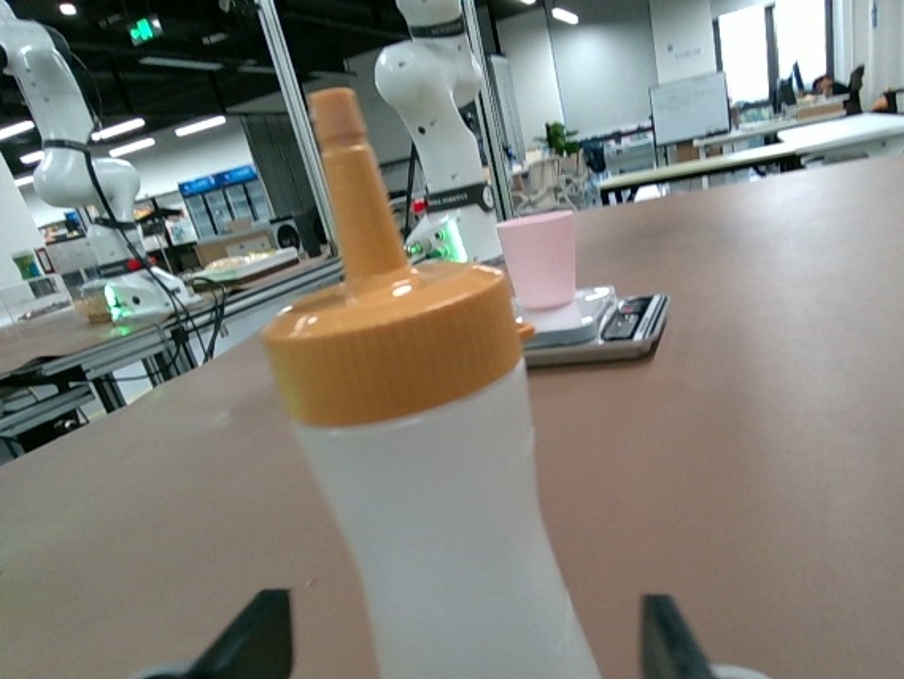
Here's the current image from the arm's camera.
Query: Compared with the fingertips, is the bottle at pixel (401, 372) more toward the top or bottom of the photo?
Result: The bottle at pixel (401, 372) is nearer the top of the photo than the fingertips.
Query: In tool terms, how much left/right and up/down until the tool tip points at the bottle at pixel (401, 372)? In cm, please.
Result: I'd say 0.9 centimeters to the left and 6.8 centimeters up.
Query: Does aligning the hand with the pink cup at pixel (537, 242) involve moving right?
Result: Yes
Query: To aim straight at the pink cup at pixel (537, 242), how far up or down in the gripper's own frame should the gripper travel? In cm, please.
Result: Roughly 14.2 centimeters up.
